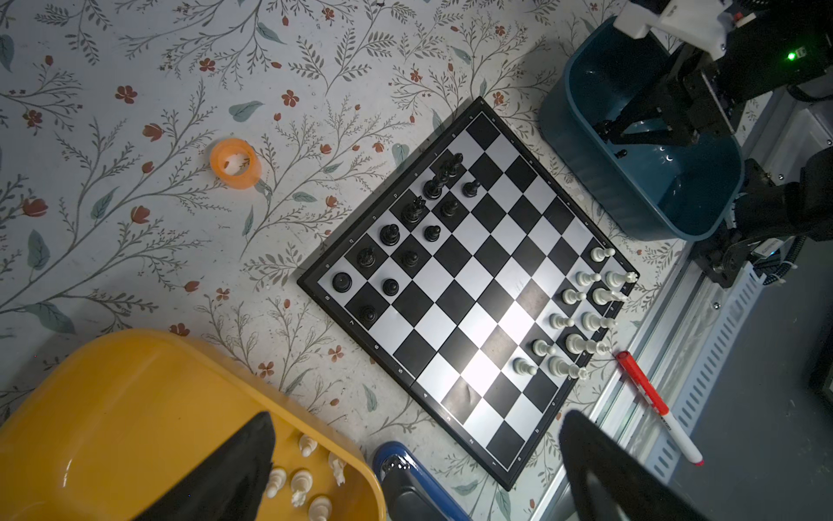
* **gap fingertips the white chessman at (585,279):** 31 cm
* **side shift to align with the board at (470,310):** 6 cm right
* **approach-axis distance from fingertips to the board at (470,310):** 19 cm
